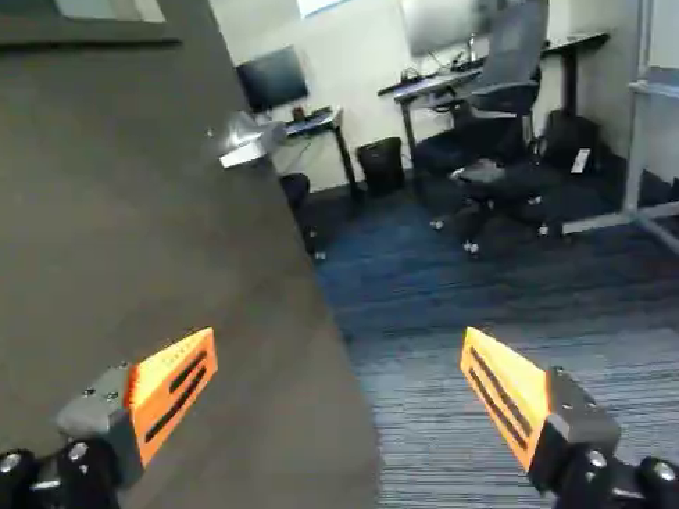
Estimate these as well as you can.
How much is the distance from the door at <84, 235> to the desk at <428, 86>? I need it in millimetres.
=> Roughly 2272 mm
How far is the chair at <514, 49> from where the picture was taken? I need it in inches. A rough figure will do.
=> Roughly 60 in
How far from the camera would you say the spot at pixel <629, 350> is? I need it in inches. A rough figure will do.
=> Roughly 42 in
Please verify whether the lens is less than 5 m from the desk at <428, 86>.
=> Yes
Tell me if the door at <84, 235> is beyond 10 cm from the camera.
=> Yes
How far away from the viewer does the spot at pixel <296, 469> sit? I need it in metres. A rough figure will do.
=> Roughly 0.53 m
